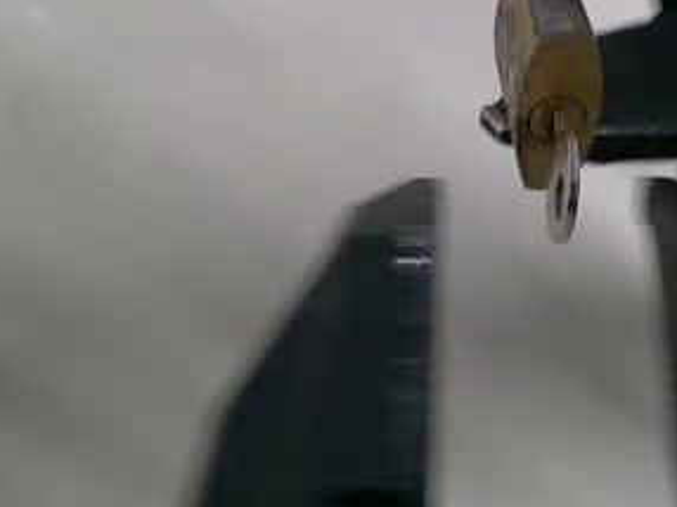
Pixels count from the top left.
(1) Guess how far pixel [391, 261] is from the lens. (in inches) Leave out the unit.
Solution: 3.2
(2) Tell me the distance between the camera and pixel [434, 195]. (in inches) Leave out the unit.
Solution: 3.6
(3) Checking: how far is pixel [275, 373] from my camera right now? (in inches) Leave out the unit.
Solution: 2.8
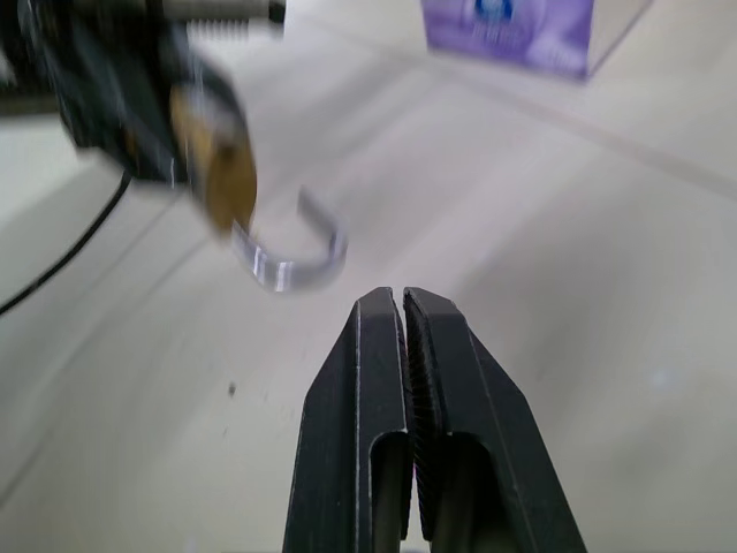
(4) Guess how far pixel [455, 310] is from the lens. (in inches) Leave out the unit.
Solution: 3.2
(5) Tell me the distance between the camera and pixel [501, 251]. (in inches) Leave out the unit.
Solution: 8.6
(6) Checking: how far is pixel [339, 137] from my camera right now? (in inches) Leave out the unit.
Solution: 12.2
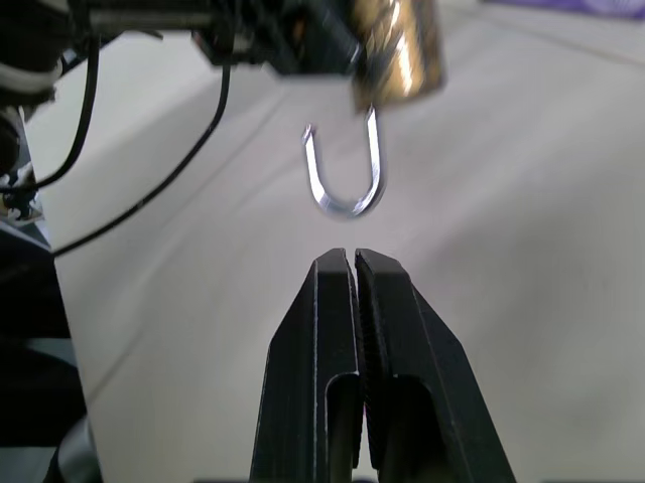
(7) Guess how far pixel [445, 220] is from the lens. (in inches) Leave out the unit.
Solution: 8.6
(8) Tell me the distance between the camera and pixel [195, 238]. (in inches) Leave out the unit.
Solution: 11.1
(9) Checking: how far is pixel [356, 65] from my camera right now? (in inches) Leave out the unit.
Solution: 3.5
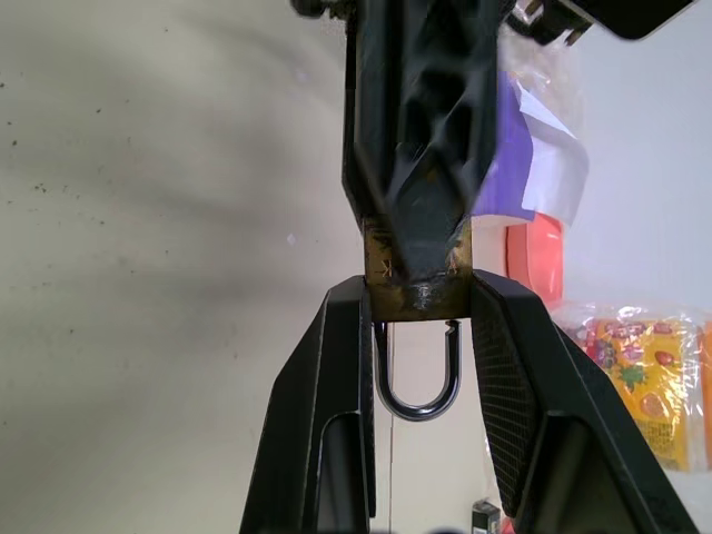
(10) Guess how far pixel [215, 69] is from the lens. (in inches) Leave out the unit.
Solution: 8.1
(11) Tell me the distance between the camera and pixel [385, 147]. (in inches) Leave out the unit.
Solution: 3.1
(12) Checking: how far is pixel [37, 234] from my camera right now? (in inches) Leave out the unit.
Solution: 5.5
